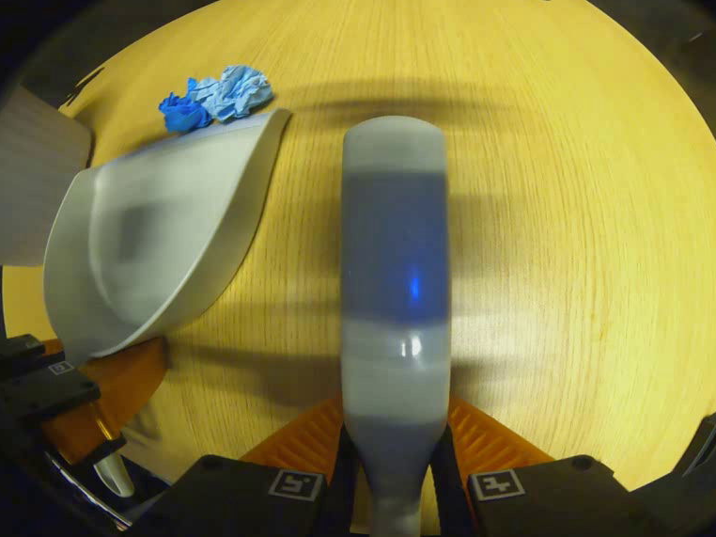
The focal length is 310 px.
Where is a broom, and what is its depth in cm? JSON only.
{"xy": [396, 271], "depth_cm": 9.3}
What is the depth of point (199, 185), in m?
0.153
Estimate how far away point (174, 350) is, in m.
0.157
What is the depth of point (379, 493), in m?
0.104
